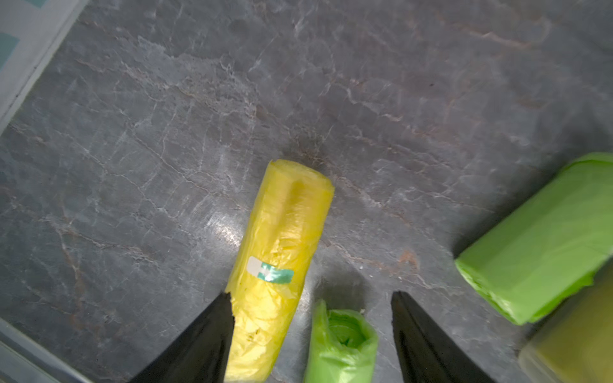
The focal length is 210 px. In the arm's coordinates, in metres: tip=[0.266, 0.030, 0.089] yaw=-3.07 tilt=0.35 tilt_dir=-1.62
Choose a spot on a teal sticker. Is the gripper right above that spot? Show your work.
Teal sticker: pixel (262, 270)
Spot straight below the gripper: (306, 262)
Offset right in the picture ≈ -0.026 m
Offset up in the picture ≈ -0.001 m
Picture right, in the arm's axes = (cos(yaw), sin(yaw)) = (cos(-3.07), sin(-3.07)) = (-0.997, -0.072)
Picture up, in the arm's axes = (-sin(yaw), cos(yaw)) = (0.072, -0.997)
Move = offset right · picture right + offset up · picture up = -0.026 · (-0.997, -0.072) + (-0.001) · (0.072, -0.997) = (0.026, 0.003) m
New position = tip + move = (0.266, 0.030) + (0.026, 0.003) = (0.292, 0.033) m
Length of the move = √(0.026² + 0.003²) = 0.026 m
Lined up (within 0.02 m)? 0.026 ≥ 0.02, so no
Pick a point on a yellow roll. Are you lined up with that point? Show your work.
Yellow roll: pixel (297, 192)
Spot straight below the gripper: (306, 262)
Offset right in the picture ≈ -0.005 m
Offset up in the picture ≈ 0.043 m
Picture right, in the arm's axes = (cos(yaw), sin(yaw)) = (cos(-3.07), sin(-3.07)) = (-0.997, -0.072)
Picture up, in the arm's axes = (-sin(yaw), cos(yaw)) = (0.072, -0.997)
Move = offset right · picture right + offset up · picture up = -0.005 · (-0.997, -0.072) + 0.043 · (0.072, -0.997) = (0.008, -0.043) m
New position = tip + move = (0.266, 0.030) + (0.008, -0.043) = (0.274, -0.013) m
Length of the move = √(0.008² + (-0.043)²) = 0.044 m
Lined up (within 0.02 m)? 0.044 ≥ 0.02, so no
